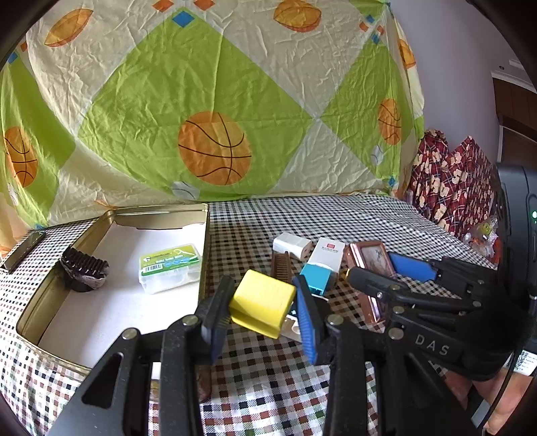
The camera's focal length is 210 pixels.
Operator: The plain yellow block: how wide?
a: 0.028 meters
b: 0.057 meters
Robot: a: 0.028 meters
Operator: Looking at this photo, what's the depth of the plain yellow block?
a: 0.025 meters
b: 0.096 meters
c: 0.049 meters
Robot: b: 0.096 meters
